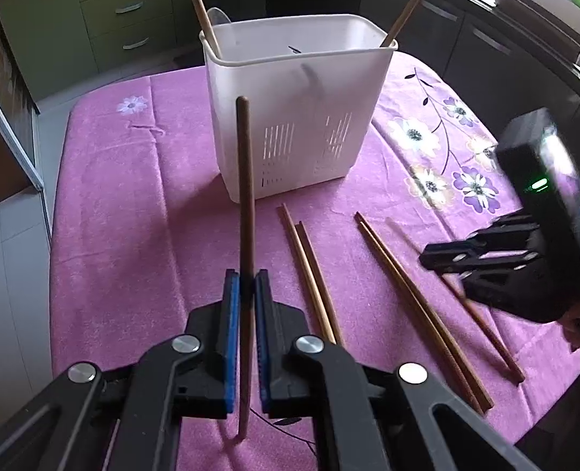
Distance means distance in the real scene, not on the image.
Going straight from the point at 11,108 to the point at 73,26 covers 547 mm.
Looking through the camera, the point at 119,202 is about 307 mm away.
The photo places the point at 103,337 at a depth of 239 mm.
The estimated distance from the point at 103,337 to the point at 50,167 is 1374 mm.
Along the camera's viewing axis, the point at 463,397 is 246 mm out.
Of the point at 11,108 and the point at 73,26, the one sitting further away is the point at 73,26.
The actual distance between the point at 463,397 and the point at 54,9 is close to 1867 mm.
The range from the camera to the point at 50,167 is 1187 mm.
